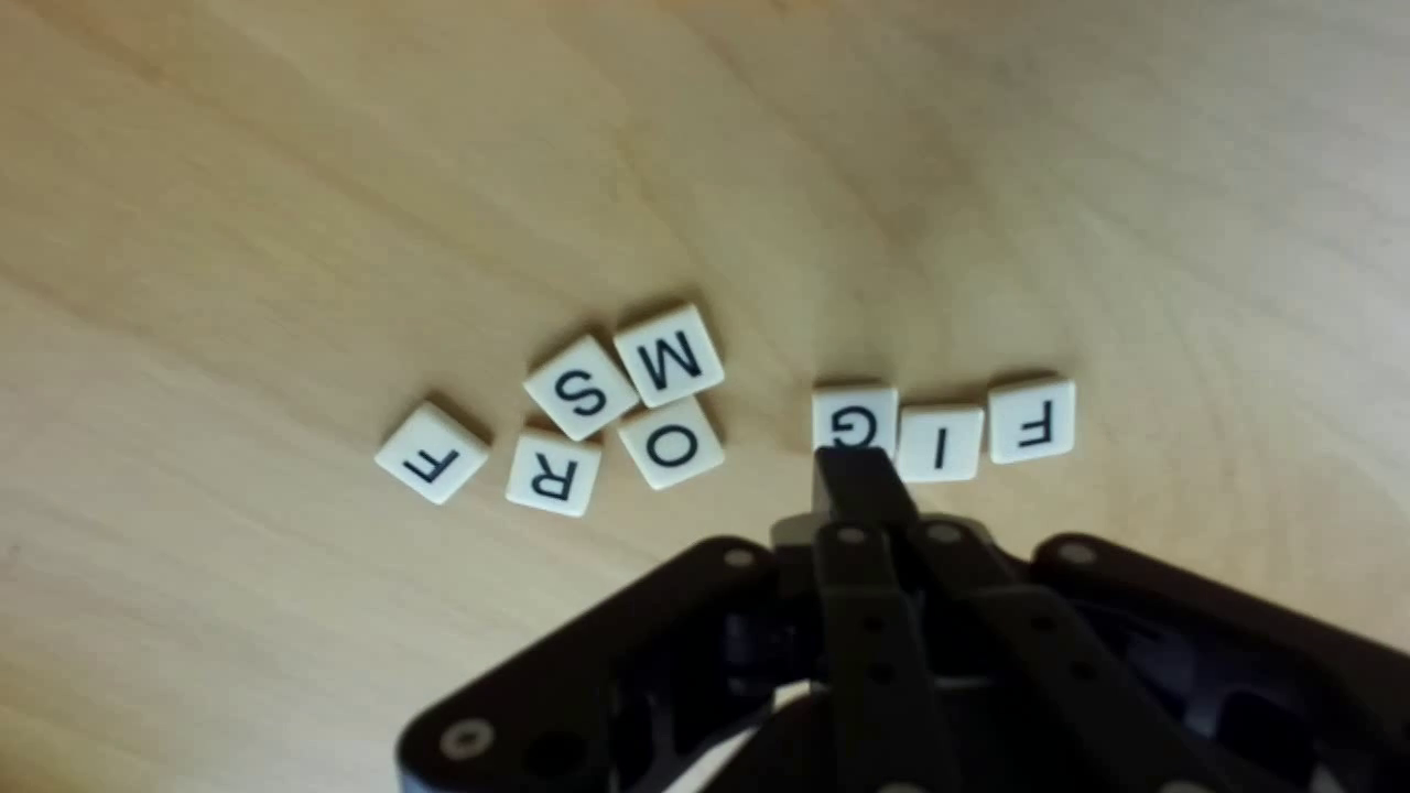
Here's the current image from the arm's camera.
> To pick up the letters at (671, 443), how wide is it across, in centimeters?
1.9
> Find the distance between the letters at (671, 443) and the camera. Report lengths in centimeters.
17.8
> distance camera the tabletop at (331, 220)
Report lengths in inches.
6.2
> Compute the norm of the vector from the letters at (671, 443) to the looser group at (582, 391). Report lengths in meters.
0.023
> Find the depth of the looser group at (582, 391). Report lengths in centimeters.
17.2
